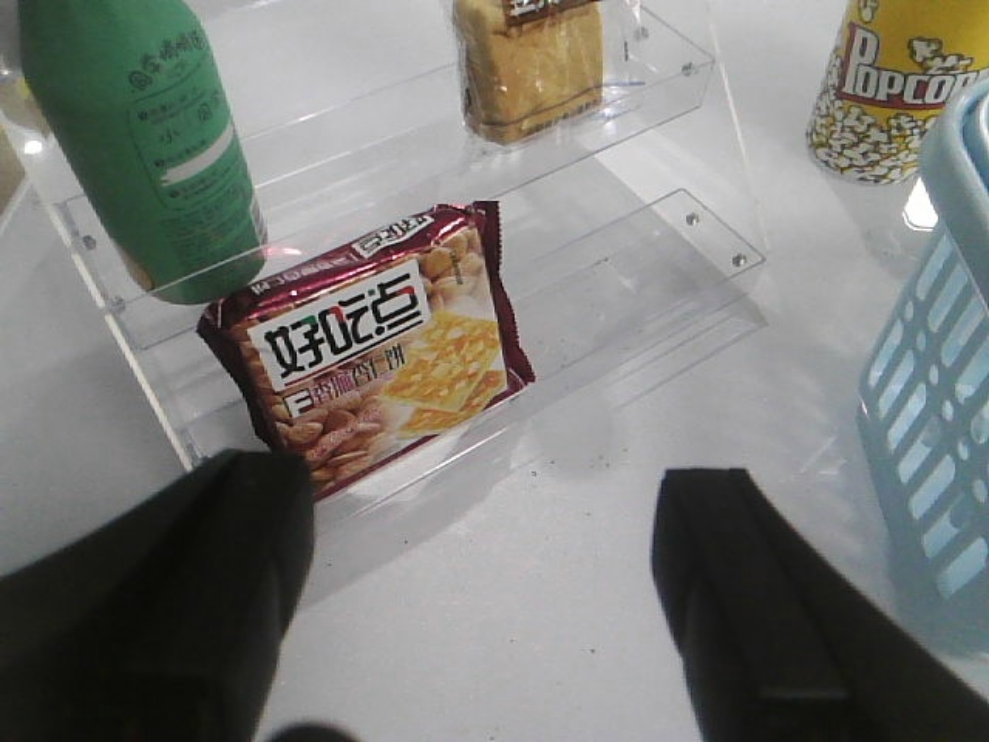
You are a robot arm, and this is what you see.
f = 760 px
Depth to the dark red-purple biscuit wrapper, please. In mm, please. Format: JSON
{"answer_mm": 353}
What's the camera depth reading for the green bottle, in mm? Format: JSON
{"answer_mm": 282}
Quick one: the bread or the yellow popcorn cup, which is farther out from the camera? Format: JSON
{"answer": "yellow popcorn cup"}
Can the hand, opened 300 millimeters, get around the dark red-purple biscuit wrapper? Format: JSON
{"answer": true}
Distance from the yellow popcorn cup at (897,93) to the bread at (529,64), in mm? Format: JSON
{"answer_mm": 269}
